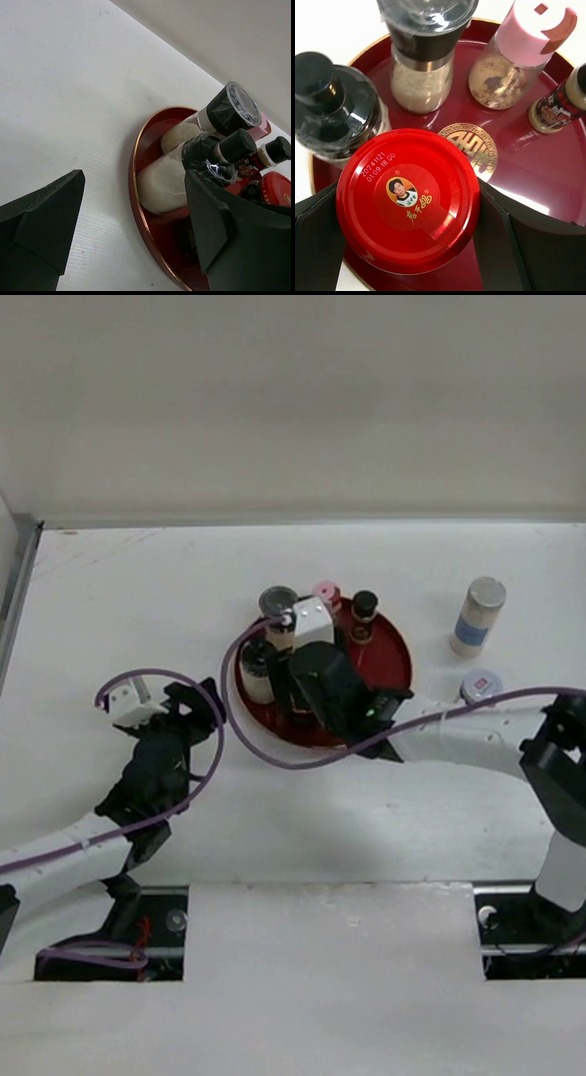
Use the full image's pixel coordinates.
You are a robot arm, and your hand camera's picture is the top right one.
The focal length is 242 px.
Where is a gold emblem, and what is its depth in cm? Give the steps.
Position in the image: (469, 147)
Edges: (454, 123), (495, 168)
Span in the image = sqrt((495 - 454)^2 + (168 - 123)^2) = 61 px
Physical span: about 6.4 cm
Depth = focal length * physical span / span in the image = 242 * 6.4 / 61 = 25.4 cm
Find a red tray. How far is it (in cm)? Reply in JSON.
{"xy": [570, 184], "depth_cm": 24.8}
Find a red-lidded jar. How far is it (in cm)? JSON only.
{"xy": [407, 203], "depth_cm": 10.7}
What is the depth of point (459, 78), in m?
0.27
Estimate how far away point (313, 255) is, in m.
0.09
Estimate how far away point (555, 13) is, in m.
0.17
